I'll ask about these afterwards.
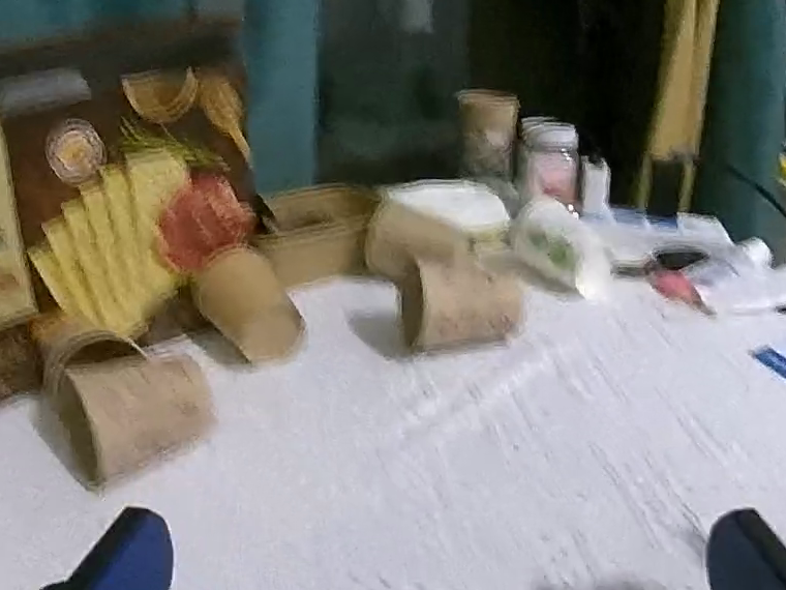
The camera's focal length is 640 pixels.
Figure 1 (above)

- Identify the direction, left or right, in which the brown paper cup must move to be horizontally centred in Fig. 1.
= right
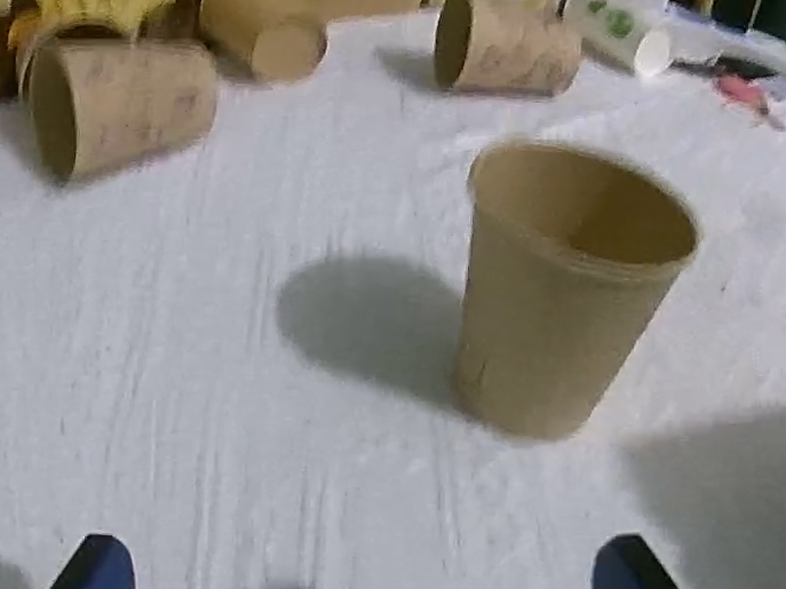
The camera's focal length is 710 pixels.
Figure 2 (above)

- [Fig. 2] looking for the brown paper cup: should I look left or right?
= right
